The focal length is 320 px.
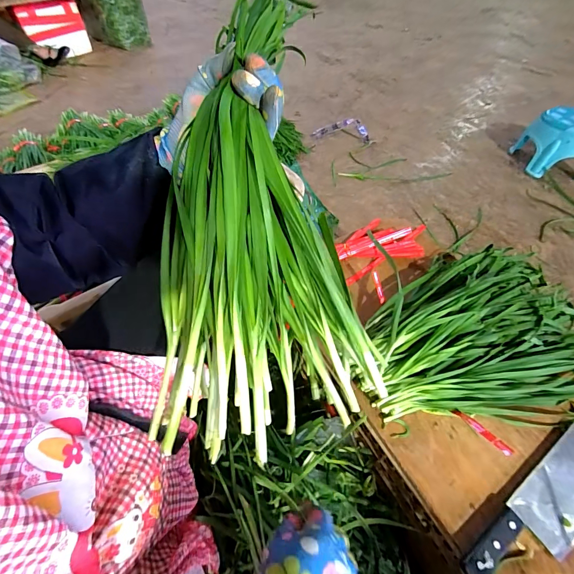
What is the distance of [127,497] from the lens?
0.318 m

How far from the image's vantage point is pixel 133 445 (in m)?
0.361

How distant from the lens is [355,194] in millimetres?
1252

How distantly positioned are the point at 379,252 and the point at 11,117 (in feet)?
6.604

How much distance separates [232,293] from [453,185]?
1326 mm

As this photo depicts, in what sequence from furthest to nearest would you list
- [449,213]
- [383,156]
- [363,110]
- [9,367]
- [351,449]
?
1. [363,110]
2. [383,156]
3. [449,213]
4. [351,449]
5. [9,367]

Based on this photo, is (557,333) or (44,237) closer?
(44,237)

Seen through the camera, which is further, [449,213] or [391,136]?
[391,136]

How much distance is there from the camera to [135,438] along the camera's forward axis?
368 millimetres

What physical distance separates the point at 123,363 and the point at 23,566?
239 mm

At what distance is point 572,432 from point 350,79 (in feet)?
6.541

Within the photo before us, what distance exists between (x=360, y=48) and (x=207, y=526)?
2.712 metres

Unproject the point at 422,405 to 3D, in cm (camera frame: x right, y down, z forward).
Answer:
(19.1, 16.7, 49.6)

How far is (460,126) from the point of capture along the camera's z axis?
1600 millimetres

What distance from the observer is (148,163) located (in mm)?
273

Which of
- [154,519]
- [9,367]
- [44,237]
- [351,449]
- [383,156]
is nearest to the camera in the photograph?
[9,367]

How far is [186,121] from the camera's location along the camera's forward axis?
0.926ft

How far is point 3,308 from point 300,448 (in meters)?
0.478

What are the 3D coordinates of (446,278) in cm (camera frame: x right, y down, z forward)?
(27.7, -2.1, 59.5)

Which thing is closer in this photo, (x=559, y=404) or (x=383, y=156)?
(x=559, y=404)

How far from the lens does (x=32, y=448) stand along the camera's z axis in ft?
0.724

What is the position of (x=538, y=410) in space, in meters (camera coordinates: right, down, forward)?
(0.361, 0.175, 0.517)

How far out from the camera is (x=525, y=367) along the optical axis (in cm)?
53.9
